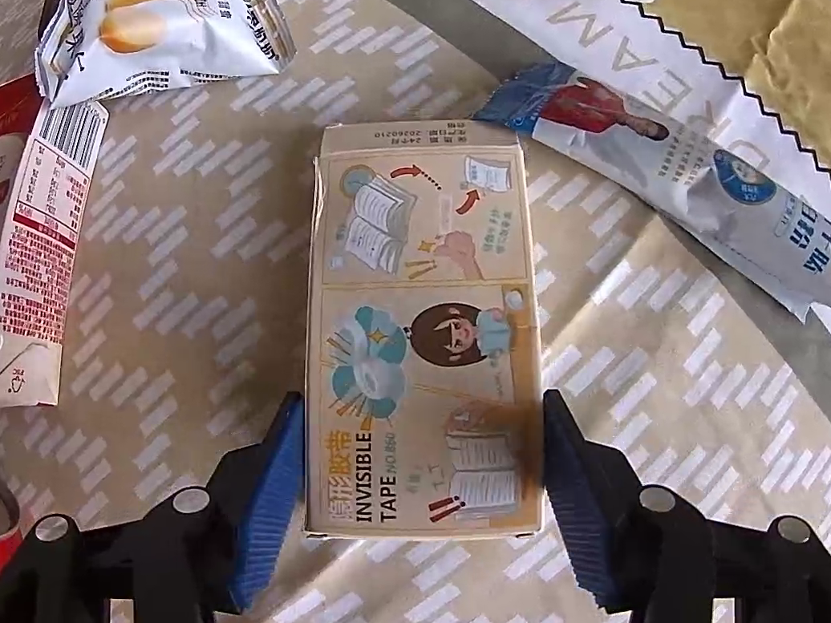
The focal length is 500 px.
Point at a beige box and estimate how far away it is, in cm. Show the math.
Position in the image: (422, 374)
Edge pixels: (308, 330), (538, 328)
Apparent size = √((538 - 308)² + (330 - 328)²) = 230 px
Real size ≈ 5.5 cm
Depth = focal length · real size / apparent size = 500 · 5.5 / 230 = 12.0 cm
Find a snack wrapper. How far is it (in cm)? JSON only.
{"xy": [756, 225], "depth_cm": 10.7}
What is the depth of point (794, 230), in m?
0.101
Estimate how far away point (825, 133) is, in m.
0.134
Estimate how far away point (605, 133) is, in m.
0.118
